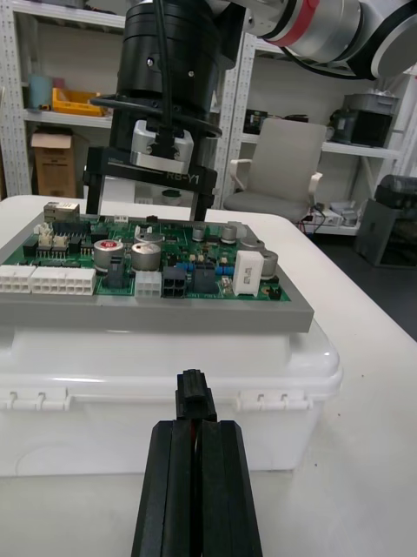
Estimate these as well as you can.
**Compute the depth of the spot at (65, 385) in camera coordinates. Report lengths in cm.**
19.3 centimetres

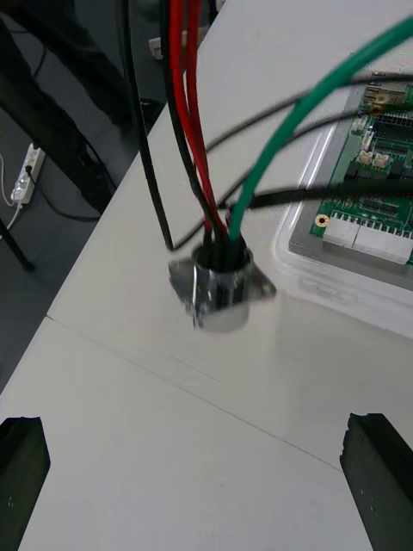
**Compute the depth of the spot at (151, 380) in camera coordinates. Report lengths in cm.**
36.3 centimetres

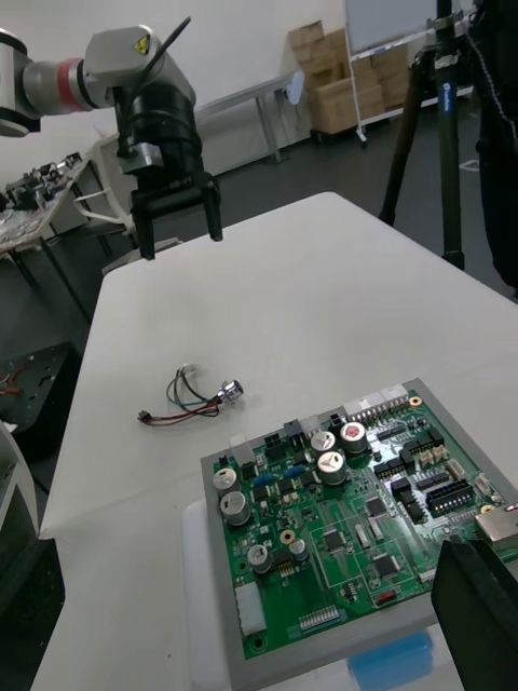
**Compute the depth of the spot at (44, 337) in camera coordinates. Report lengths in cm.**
277.2 centimetres

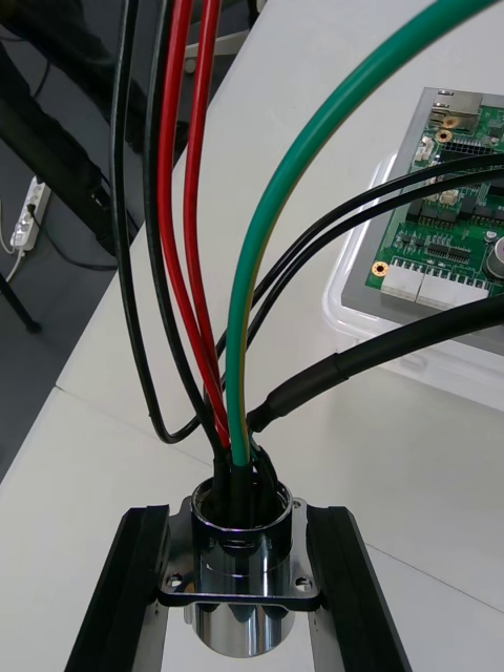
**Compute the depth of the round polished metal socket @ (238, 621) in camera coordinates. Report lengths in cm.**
9.0 centimetres

